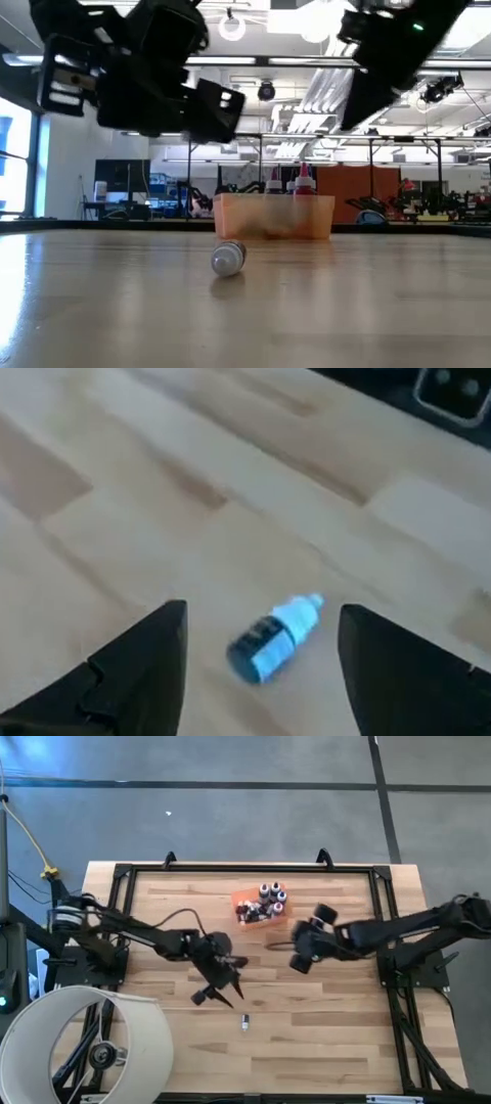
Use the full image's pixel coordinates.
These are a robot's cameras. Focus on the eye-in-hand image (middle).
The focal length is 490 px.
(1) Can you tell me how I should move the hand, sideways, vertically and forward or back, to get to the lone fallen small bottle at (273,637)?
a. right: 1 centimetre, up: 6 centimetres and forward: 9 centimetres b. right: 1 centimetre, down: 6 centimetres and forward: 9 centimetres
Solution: b
